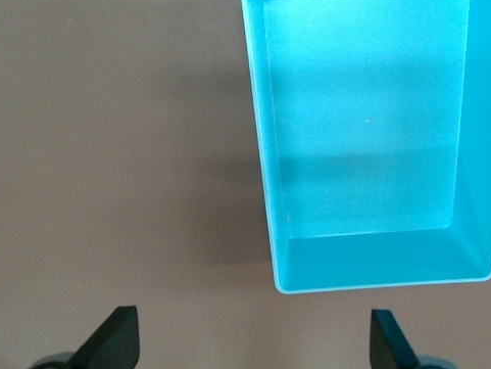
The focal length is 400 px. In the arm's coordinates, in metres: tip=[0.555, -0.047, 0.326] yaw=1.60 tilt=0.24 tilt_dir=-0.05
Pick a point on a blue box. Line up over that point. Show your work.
Blue box: at (387, 65)
Spot straight below the gripper: (277, 130)
Error right in the image ≈ 0.124 m
Error up in the image ≈ 0.073 m
Image right, in the arm's axes = (cos(yaw), sin(yaw)) = (cos(1.60), sin(1.60)) = (-0.029, 1.000)
Image up, in the arm's axes = (-sin(yaw), cos(yaw)) = (-1.000, -0.029)
Move = error right · image right + error up · image up = 0.124 · (-0.029, 1.000) + 0.073 · (-1.000, -0.029) = (-0.077, 0.122) m
Target = tip + move = (0.555, -0.047) + (-0.077, 0.122) = (0.478, 0.075) m
Length of the move = √((-0.077)² + 0.122²) = 0.144 m
Lined up to begin with (within 0.02 m)? 0.144 ≥ 0.02, so no
